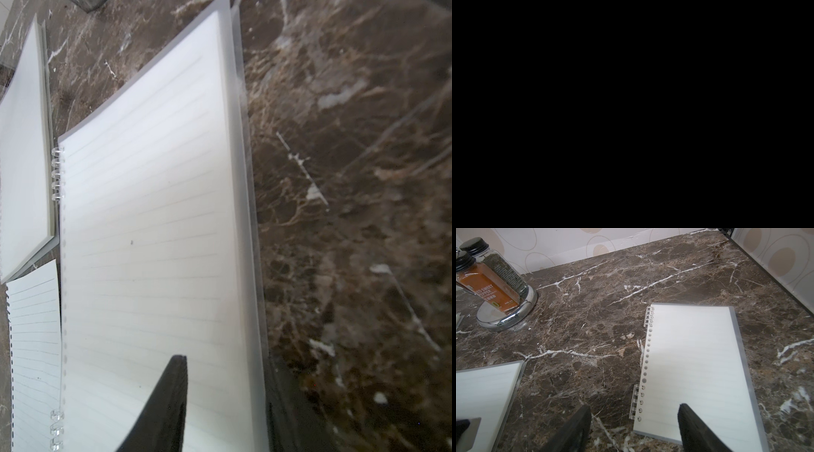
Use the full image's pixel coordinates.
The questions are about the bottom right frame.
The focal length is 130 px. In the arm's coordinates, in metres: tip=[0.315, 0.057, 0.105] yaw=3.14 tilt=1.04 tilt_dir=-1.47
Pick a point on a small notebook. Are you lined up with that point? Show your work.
Small notebook: pixel (694, 363)
Going straight down, the gripper lands at: (646, 416)
Offset right in the picture ≈ 0.077 m
Offset up in the picture ≈ 0.067 m
Picture right, in the arm's axes = (cos(yaw), sin(yaw)) = (cos(3.14), sin(3.14)) = (-1.000, 0.002)
Picture up, in the arm's axes = (-sin(yaw), cos(yaw)) = (-0.002, -1.000)
Move = offset right × picture right + offset up × picture up = 0.077 × (-1.000, 0.002) + 0.067 × (-0.002, -1.000) = (-0.077, -0.067) m
Target = tip + move = (0.315, 0.057) + (-0.077, -0.067) = (0.238, -0.010) m
Length of the move = √((-0.077)² + (-0.067)²) = 0.102 m
Lined up (within 0.02 m)? 0.102 ≥ 0.02, so no
